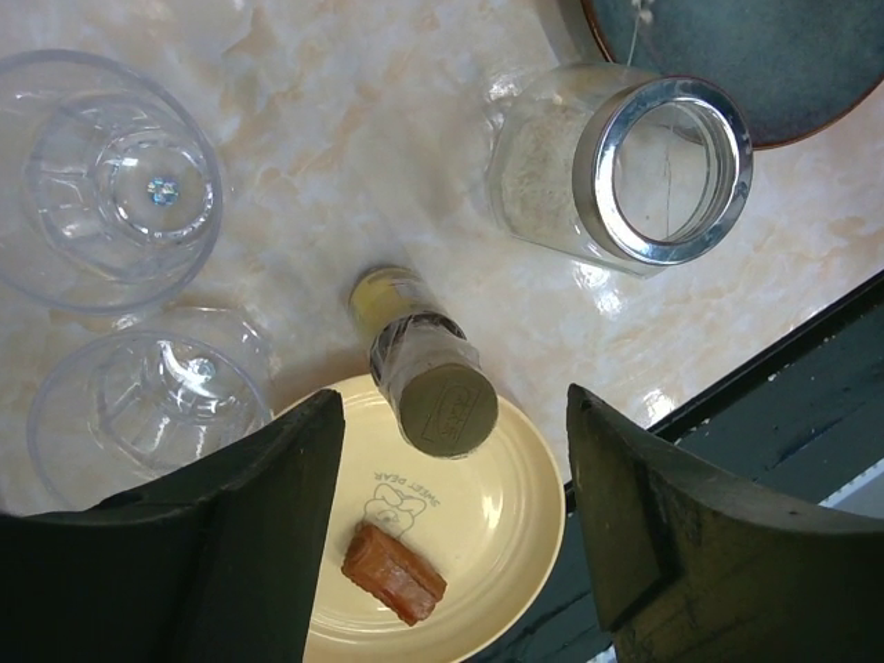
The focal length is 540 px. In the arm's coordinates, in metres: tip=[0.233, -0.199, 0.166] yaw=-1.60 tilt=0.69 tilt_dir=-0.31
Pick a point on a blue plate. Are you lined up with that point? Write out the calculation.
Blue plate: pixel (796, 61)
Spot straight below the gripper: (451, 400)
Offset right in the image ~ 0.224 m
Offset up in the image ~ 0.133 m
Image right, in the arm's axes = (cos(yaw), sin(yaw)) = (cos(-1.60), sin(-1.60)) = (-0.029, -1.000)
Image up, in the arm's axes = (-sin(yaw), cos(yaw)) = (1.000, -0.029)
Move = offset right * image right + offset up * image up = 0.224 * (-0.029, -1.000) + 0.133 * (1.000, -0.029) = (0.127, -0.228) m
Goal = tip + move = (0.233, -0.199) + (0.127, -0.228) = (0.360, -0.427) m
Distance to move = sqrt(0.127**2 + (-0.228)**2) = 0.261 m
Lined up (within 0.02 m)? 0.261 >= 0.02, so no
